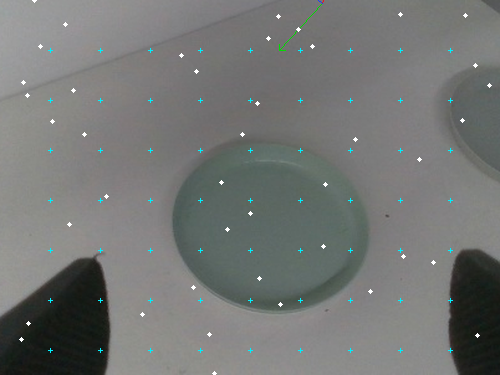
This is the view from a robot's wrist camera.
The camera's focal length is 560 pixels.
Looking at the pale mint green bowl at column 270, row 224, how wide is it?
182 millimeters
